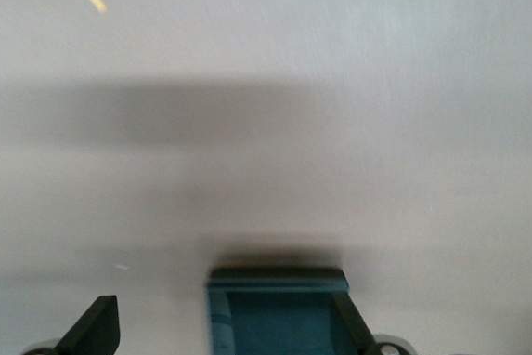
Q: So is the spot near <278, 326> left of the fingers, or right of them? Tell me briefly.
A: Looks like right.
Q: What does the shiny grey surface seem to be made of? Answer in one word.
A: Metal
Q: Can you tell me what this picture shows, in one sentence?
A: A dark teal, box-like object with a black edge sits at the bottom of a shiny grey surface, with black gripper parts at the lower edge and a small yellow bit at the top left.
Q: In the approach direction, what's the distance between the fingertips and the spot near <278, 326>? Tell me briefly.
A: Close to 1.8 cm.
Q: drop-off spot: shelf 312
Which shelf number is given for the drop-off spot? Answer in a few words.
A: Shelf 312
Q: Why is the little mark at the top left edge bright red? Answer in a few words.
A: It's yellow, not red.
